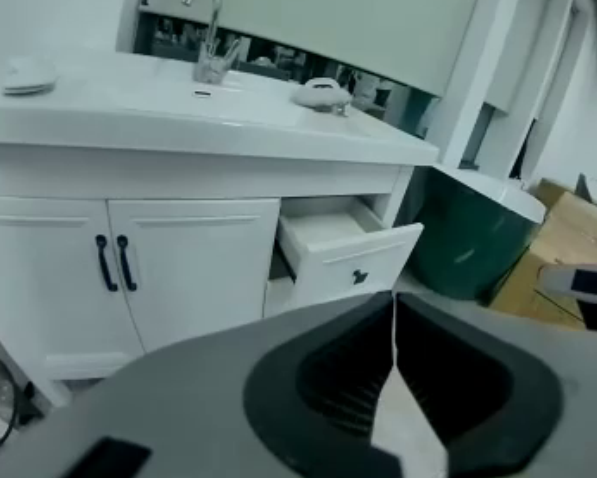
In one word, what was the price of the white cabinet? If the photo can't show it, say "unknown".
Unknown

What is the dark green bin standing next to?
The dark green bin is next to the white cabinet.

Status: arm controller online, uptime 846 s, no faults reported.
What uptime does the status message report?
846 s

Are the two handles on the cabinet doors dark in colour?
Yes, they are dark.

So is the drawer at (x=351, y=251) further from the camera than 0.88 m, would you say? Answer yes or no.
No.

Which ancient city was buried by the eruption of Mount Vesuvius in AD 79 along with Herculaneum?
Pompeii was buried by that eruption along with Herculaneum.

